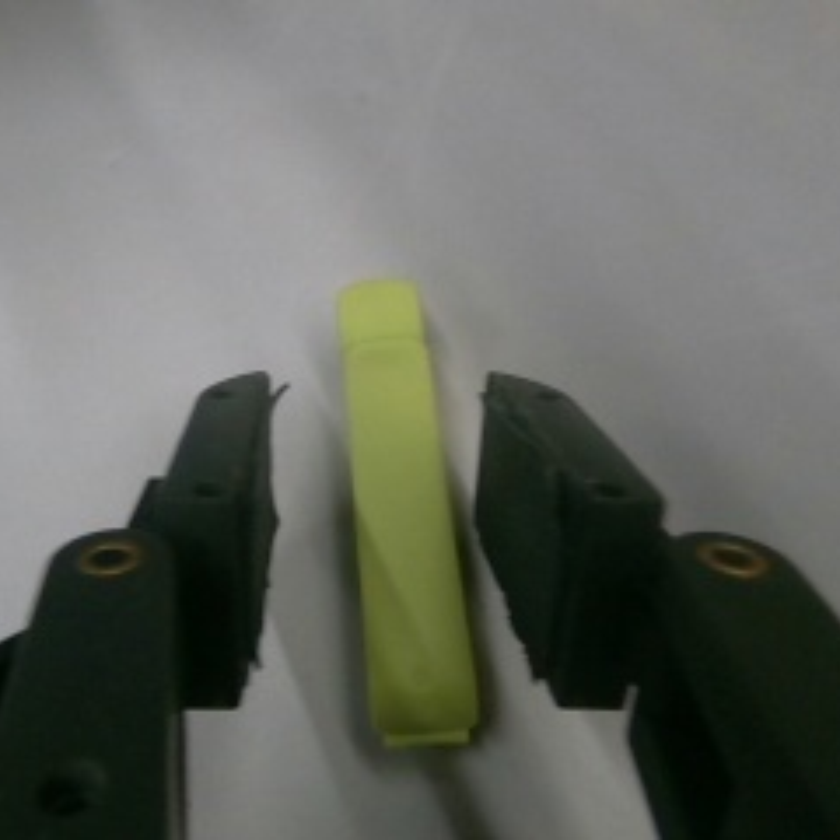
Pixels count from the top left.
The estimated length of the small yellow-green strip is 6.9 cm.
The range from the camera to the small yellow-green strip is 10.1 cm.
